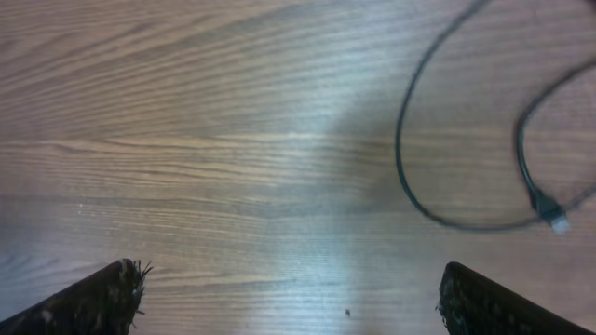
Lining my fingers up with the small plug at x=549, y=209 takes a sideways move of 0.223 m to the right.
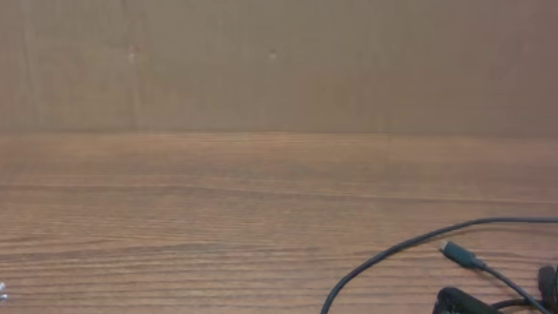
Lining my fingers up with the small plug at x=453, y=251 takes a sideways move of 0.205 m to the right.
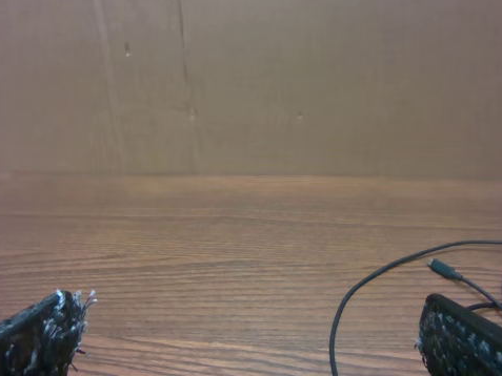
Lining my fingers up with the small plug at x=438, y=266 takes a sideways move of 0.205 m to the right.
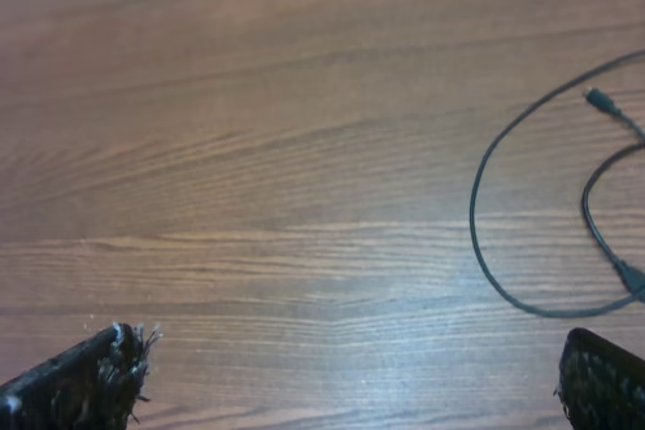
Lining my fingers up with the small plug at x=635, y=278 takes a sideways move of 0.223 m to the right.
